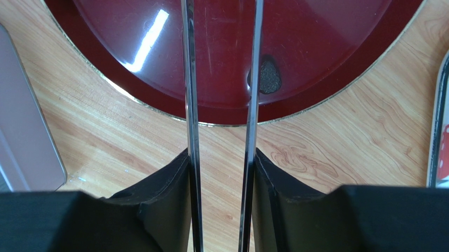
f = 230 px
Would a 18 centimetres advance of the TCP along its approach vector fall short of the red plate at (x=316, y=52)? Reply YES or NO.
NO.
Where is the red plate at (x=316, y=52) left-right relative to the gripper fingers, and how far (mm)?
Right 85 millimetres.
